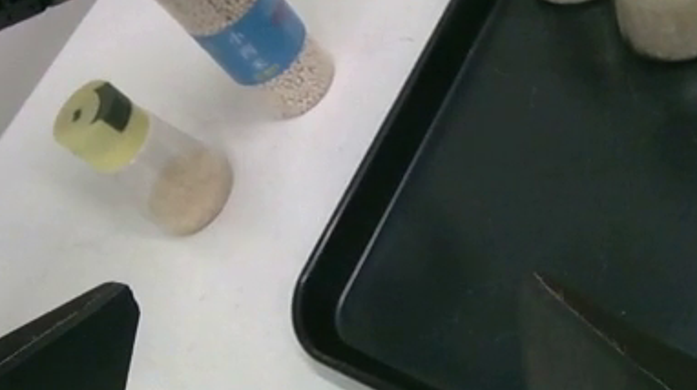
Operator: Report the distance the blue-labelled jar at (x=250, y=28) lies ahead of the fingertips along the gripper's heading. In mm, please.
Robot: 274 mm
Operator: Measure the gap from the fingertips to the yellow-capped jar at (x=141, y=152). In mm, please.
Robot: 310 mm
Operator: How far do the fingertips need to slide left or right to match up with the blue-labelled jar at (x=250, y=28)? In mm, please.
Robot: Left by 51 mm
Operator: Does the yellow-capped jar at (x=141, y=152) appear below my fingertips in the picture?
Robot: No
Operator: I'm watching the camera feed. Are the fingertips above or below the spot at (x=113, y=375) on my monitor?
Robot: Above
